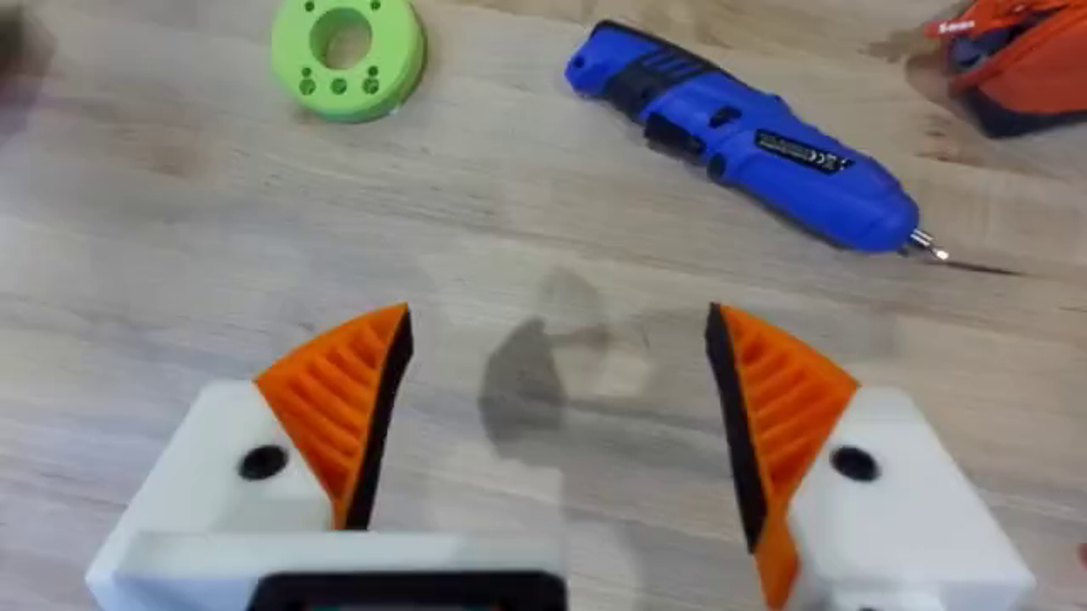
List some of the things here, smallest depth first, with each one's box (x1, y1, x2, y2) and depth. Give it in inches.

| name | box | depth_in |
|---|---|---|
| orange tool | [926, 0, 1087, 137] | 11.9 |
| blue electric screwdriver | [566, 20, 948, 261] | 12.6 |
| green plastic ring | [272, 0, 425, 122] | 14.1 |

